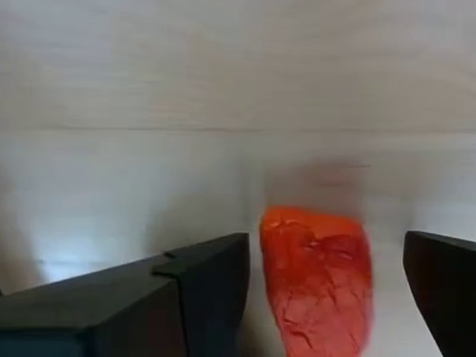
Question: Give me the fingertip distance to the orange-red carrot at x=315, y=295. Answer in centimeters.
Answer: 1.2

